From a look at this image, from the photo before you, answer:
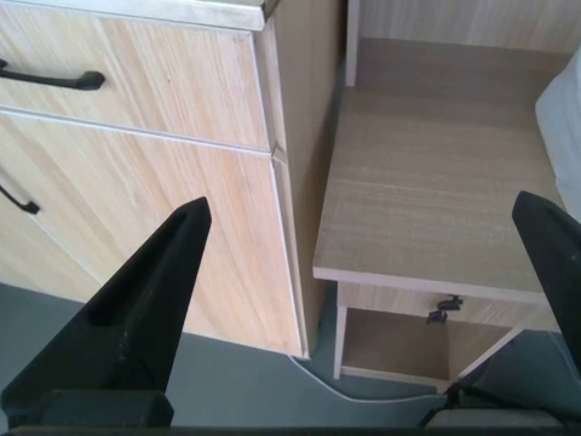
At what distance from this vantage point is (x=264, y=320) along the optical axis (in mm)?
792

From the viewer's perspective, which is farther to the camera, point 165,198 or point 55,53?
point 165,198

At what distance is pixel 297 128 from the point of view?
0.420 m

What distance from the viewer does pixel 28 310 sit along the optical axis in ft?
3.922

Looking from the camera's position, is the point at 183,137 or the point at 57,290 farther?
the point at 57,290

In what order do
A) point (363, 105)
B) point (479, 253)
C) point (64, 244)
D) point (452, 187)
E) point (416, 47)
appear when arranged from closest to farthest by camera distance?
point (479, 253) < point (452, 187) < point (363, 105) < point (416, 47) < point (64, 244)

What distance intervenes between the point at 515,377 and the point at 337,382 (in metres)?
0.445

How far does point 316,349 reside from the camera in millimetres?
1042

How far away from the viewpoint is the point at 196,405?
3.249 ft

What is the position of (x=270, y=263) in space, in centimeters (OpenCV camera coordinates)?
(-2.8, 6.5, 57.7)

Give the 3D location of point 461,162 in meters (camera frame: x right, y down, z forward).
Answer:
(0.218, -0.070, 0.503)

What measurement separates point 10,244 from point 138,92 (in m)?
0.619

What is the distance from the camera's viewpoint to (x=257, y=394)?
992mm

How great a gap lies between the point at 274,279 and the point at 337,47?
34.3 cm

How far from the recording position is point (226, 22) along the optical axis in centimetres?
28.4

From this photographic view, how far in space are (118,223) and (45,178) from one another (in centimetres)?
10.4

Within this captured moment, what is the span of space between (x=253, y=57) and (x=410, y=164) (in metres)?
0.276

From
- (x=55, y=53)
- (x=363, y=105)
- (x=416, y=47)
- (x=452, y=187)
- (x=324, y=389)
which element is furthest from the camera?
(x=324, y=389)

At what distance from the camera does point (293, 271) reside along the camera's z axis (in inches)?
23.41

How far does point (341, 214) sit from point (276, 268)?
0.161 m

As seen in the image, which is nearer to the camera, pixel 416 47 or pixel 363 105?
pixel 363 105

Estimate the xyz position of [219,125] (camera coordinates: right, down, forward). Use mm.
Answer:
(-64, -83, 373)

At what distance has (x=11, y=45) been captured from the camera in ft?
1.191
